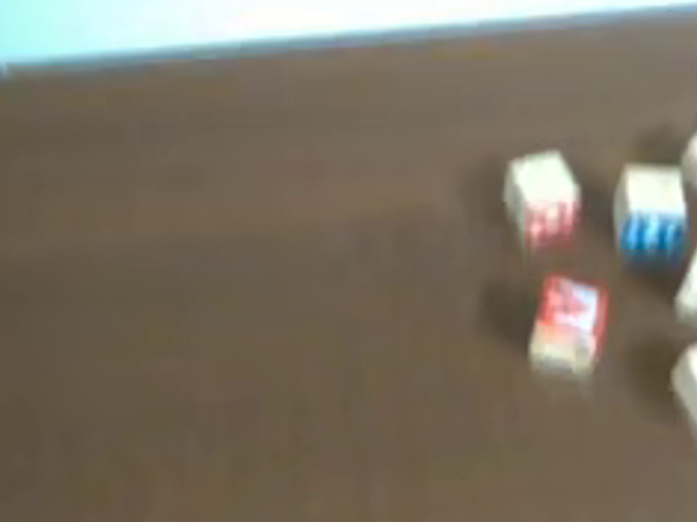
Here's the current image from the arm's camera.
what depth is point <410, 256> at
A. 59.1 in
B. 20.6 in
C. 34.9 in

B.

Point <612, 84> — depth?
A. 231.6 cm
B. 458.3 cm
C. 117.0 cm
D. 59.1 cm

D.

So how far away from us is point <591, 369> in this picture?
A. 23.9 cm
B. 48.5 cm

B.

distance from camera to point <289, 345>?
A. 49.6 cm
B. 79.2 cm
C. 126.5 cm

A.

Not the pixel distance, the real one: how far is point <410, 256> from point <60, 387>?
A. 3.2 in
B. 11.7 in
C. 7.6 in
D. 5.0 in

C.

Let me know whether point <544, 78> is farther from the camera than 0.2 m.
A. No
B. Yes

B.

